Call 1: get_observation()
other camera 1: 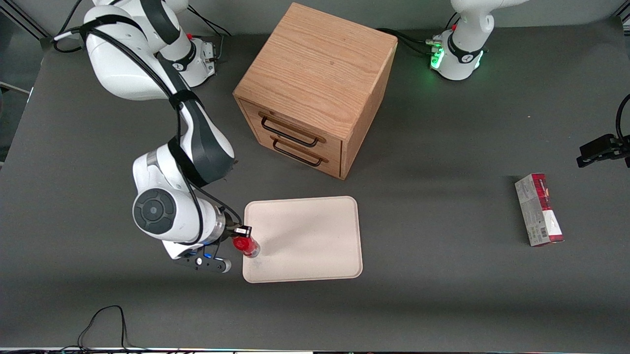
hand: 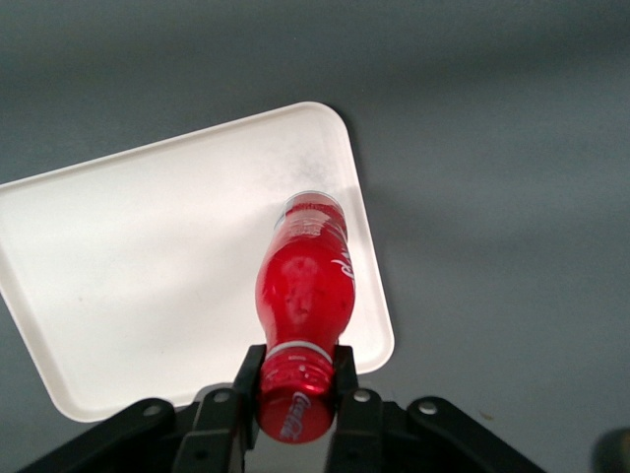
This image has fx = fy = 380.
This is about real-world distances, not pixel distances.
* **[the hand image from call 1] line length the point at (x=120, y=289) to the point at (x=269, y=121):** 23.1 cm
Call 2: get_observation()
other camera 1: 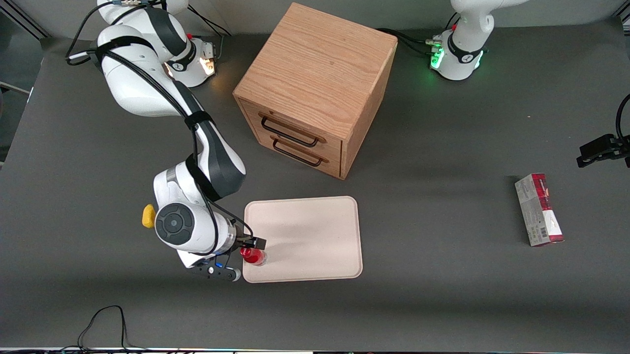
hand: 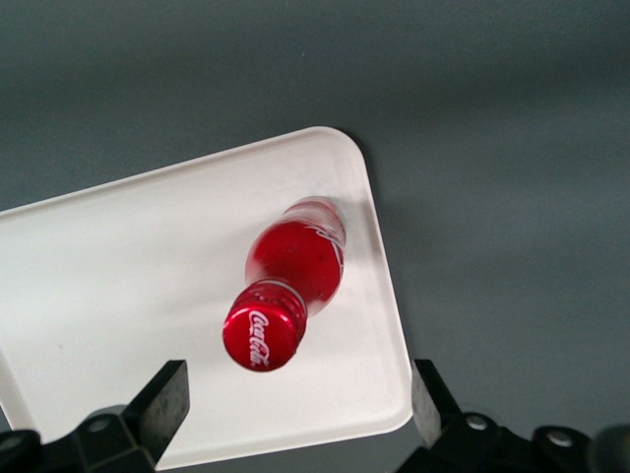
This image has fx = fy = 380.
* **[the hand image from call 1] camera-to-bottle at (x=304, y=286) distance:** 16.4 cm
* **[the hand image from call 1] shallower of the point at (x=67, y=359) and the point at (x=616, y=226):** The point at (x=616, y=226)
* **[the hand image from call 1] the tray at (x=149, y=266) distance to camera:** 37.8 cm
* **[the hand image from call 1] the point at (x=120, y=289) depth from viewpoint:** 38.7 cm
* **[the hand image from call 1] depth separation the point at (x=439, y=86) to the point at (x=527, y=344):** 5.6 cm
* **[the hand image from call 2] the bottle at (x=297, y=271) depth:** 16.6 cm
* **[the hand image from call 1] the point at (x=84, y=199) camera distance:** 36.5 cm
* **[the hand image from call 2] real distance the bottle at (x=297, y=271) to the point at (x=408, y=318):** 18.3 cm
